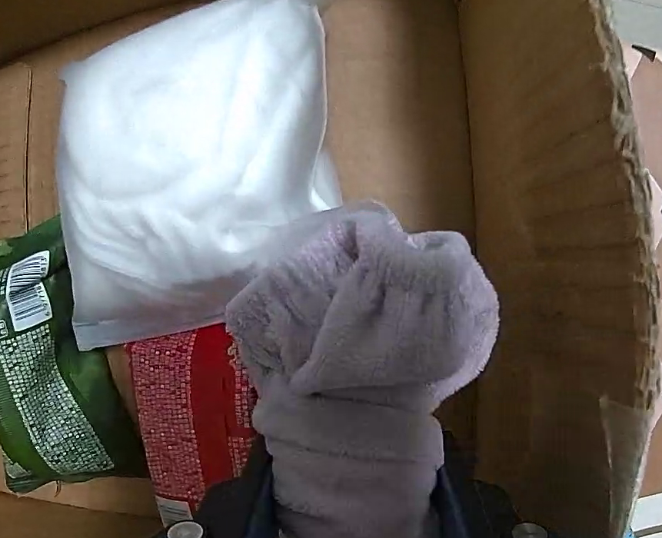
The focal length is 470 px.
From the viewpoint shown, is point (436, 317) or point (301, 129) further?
point (301, 129)

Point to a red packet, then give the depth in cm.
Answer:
(187, 400), 13.9 cm

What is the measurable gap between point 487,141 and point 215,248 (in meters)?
0.093

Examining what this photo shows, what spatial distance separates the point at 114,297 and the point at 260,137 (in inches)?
2.40

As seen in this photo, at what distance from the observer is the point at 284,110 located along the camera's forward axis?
4.84 inches

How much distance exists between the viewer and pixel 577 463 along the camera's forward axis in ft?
0.311

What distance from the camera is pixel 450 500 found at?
3.15 inches

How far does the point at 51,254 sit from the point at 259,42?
104 mm

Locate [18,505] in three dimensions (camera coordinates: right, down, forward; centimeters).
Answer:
(-17.3, 12.1, 19.2)

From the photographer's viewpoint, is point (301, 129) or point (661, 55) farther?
point (661, 55)

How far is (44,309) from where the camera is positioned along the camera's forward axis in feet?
0.491

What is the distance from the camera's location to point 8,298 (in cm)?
14.4

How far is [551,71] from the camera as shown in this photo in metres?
0.097

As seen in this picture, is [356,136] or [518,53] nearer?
[518,53]

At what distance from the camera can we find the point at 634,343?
0.075 m

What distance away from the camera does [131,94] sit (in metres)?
0.121

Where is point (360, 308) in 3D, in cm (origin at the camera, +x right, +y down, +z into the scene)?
(0.5, 0.7, 8.4)

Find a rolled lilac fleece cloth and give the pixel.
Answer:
(368,385)

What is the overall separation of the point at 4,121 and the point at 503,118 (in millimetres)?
222
